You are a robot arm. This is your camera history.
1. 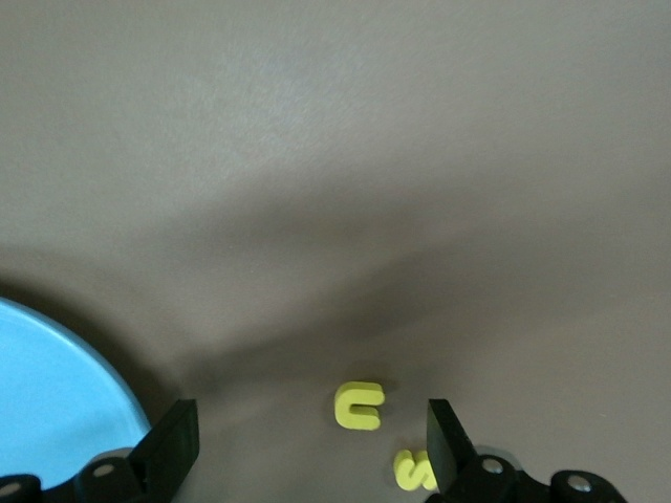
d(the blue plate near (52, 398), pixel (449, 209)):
21 cm.
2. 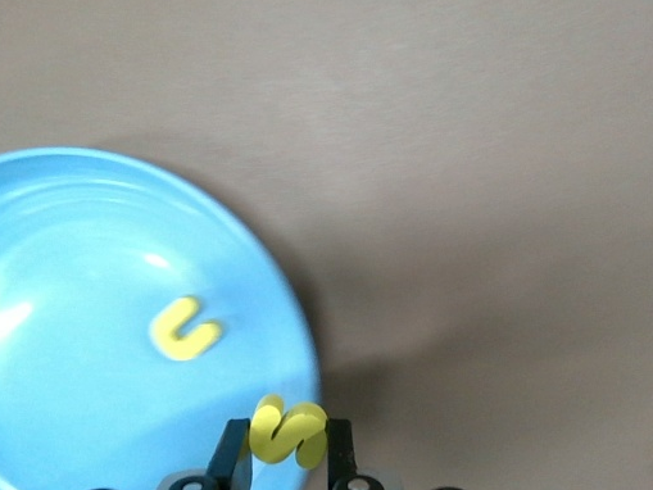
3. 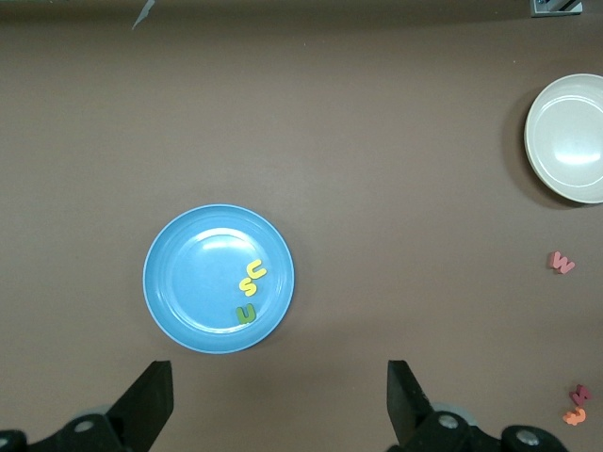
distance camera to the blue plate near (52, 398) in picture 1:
19 cm.
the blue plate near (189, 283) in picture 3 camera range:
50 cm.
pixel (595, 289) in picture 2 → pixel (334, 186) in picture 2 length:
12 cm.
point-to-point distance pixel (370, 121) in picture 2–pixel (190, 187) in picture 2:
8 cm.
